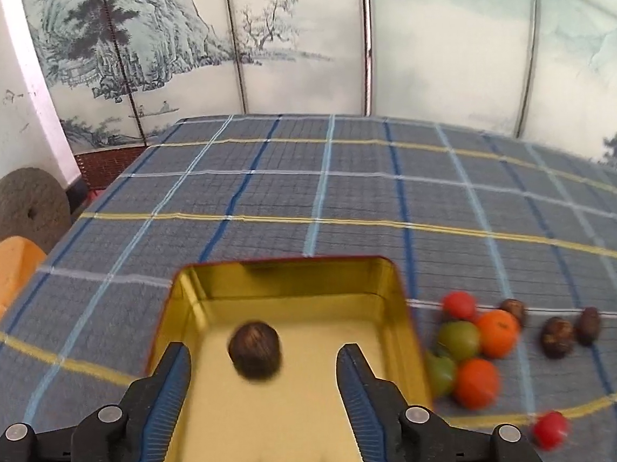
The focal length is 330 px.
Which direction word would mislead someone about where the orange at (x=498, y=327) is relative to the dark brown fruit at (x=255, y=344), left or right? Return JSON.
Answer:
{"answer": "left"}
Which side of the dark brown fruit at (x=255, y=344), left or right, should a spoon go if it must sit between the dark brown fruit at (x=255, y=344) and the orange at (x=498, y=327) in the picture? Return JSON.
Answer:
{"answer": "right"}
